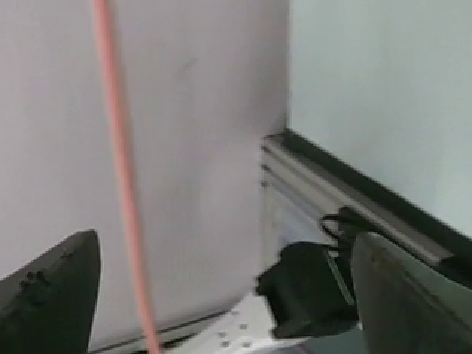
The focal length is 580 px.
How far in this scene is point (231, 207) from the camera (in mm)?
904

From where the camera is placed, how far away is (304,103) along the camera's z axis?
744 millimetres

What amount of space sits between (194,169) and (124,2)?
25.7cm

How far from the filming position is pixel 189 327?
0.96 meters

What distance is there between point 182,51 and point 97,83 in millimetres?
120

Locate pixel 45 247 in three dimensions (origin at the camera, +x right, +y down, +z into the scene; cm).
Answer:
(-26.2, 9.7, 79.7)

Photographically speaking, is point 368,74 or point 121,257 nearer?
point 368,74

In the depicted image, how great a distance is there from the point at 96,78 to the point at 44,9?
10.4cm

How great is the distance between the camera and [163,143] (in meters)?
0.81

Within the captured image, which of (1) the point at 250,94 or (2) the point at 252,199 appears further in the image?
(2) the point at 252,199

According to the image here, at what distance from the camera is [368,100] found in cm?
61.7

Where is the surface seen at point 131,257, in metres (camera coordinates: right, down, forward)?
(-0.154, 0.120, 0.863)

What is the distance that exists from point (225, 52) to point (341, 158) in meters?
0.23

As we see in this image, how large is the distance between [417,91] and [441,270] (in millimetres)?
170

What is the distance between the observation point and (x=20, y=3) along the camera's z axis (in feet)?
2.16

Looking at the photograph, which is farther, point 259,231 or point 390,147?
point 259,231

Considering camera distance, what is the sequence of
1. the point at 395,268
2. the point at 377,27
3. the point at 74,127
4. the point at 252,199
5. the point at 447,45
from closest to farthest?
the point at 395,268 < the point at 447,45 < the point at 377,27 < the point at 74,127 < the point at 252,199

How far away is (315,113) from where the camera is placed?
725mm

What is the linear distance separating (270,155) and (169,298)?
281 mm

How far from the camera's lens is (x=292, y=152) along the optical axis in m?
0.81

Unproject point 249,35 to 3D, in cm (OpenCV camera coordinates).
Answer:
(1.8, -19.6, 79.9)

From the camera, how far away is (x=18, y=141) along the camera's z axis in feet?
2.37

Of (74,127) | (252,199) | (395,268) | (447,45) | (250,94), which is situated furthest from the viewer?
(252,199)
